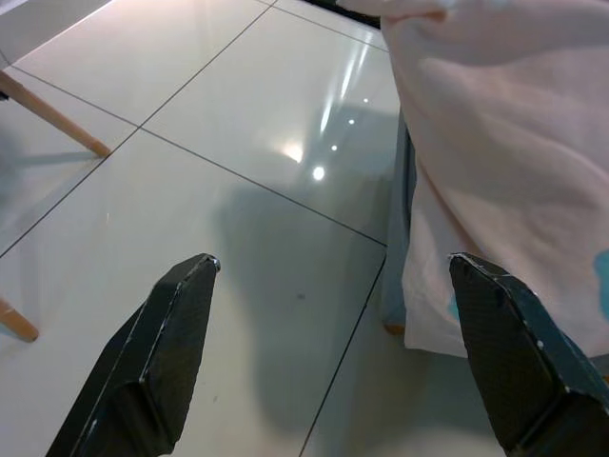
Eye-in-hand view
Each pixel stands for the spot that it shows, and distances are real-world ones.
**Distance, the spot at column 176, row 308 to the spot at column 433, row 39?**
The estimated distance from the spot at column 433, row 39 to the spot at column 176, row 308 is 30.5 cm.

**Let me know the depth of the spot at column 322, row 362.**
The z-distance from the camera to the spot at column 322, row 362 is 64.9 cm.

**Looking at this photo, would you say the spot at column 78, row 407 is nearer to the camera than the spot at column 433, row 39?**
yes

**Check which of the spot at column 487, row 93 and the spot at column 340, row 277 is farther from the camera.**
Between the spot at column 487, row 93 and the spot at column 340, row 277, the more distant from the lens is the spot at column 340, row 277.

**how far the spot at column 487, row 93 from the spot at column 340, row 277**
The spot at column 340, row 277 lies at a distance from the spot at column 487, row 93 of about 50.9 cm.

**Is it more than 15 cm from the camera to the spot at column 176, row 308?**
no

